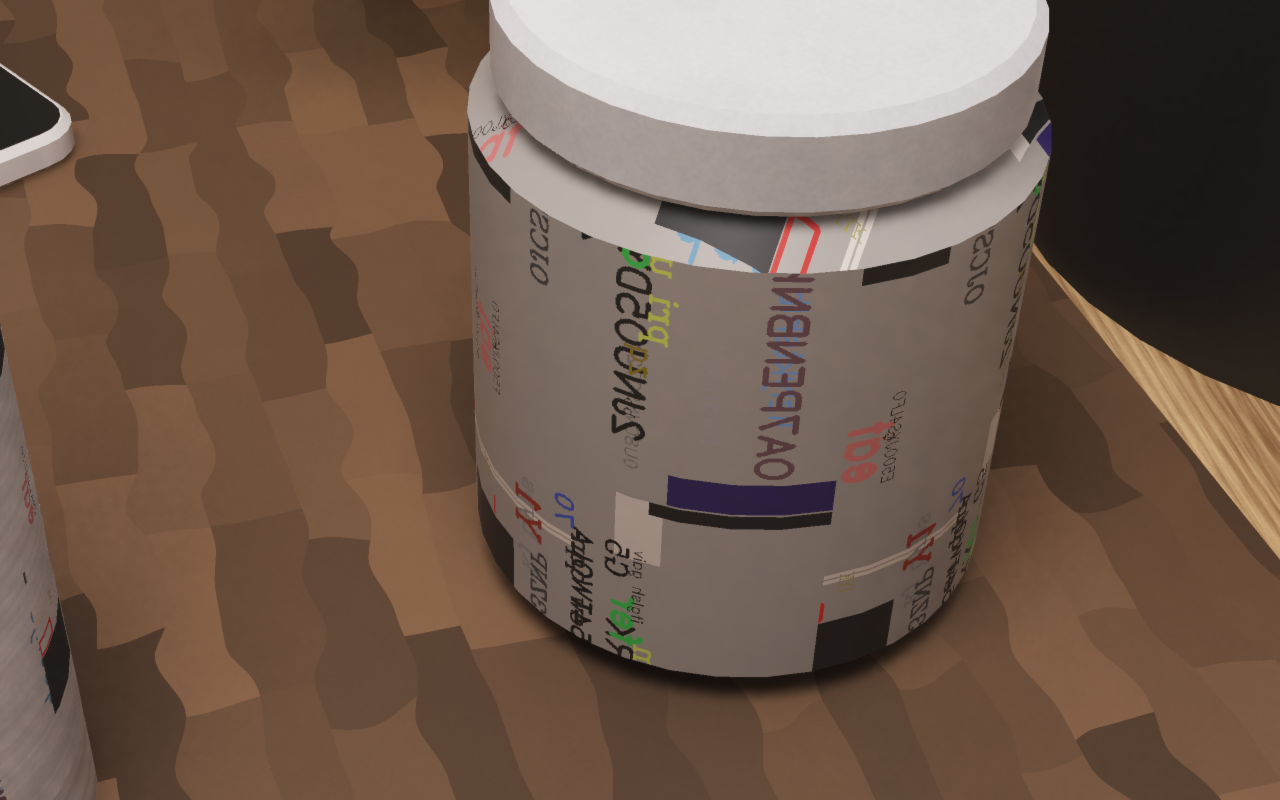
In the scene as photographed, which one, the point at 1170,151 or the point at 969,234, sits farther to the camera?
the point at 1170,151

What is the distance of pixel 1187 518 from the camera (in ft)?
1.096

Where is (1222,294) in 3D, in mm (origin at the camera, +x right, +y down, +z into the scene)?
(106, -19, 355)

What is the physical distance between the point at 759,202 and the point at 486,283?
0.169ft

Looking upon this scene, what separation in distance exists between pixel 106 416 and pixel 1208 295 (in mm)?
199

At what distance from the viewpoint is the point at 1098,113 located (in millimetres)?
364

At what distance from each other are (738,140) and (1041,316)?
0.506ft

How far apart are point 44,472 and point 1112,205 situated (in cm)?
19.9

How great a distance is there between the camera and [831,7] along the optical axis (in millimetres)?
260

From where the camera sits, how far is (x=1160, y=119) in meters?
0.349

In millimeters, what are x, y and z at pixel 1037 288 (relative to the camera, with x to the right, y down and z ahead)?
(78, -22, 385)

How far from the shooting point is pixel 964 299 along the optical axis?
0.859 feet

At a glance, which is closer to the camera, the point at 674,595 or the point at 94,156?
the point at 674,595

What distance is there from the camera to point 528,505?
0.292 m

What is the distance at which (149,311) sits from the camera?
0.370 metres

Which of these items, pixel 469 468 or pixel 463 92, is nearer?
pixel 469 468

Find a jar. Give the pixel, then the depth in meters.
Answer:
(747,312), 0.251 meters

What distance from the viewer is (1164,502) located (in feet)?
1.106
